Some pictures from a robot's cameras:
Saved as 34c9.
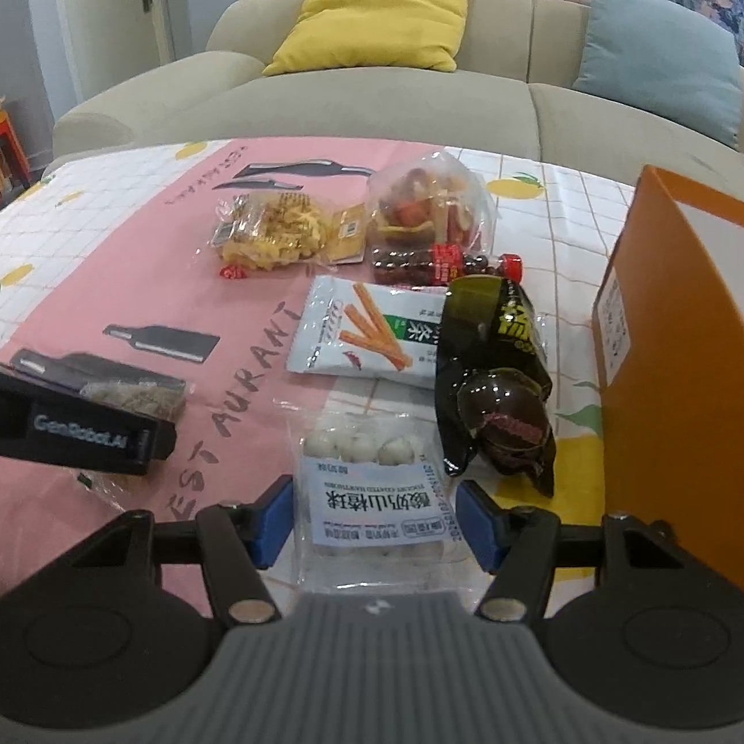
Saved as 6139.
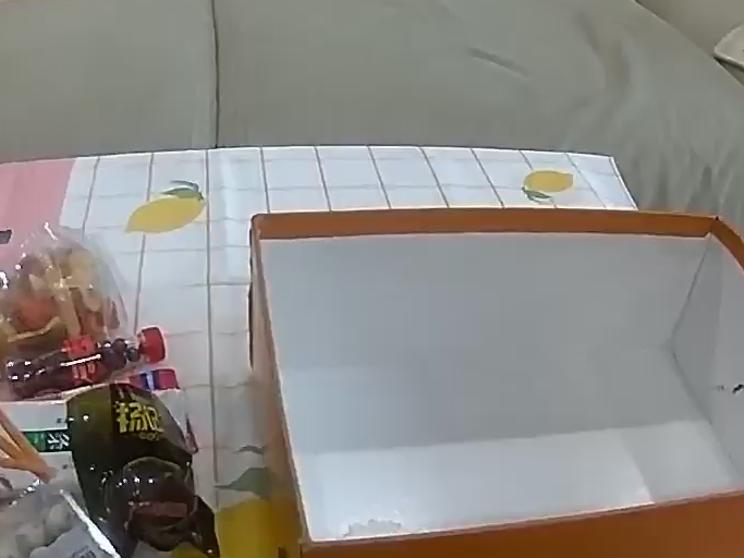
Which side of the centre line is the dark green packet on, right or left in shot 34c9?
Right
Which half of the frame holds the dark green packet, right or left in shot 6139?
Left
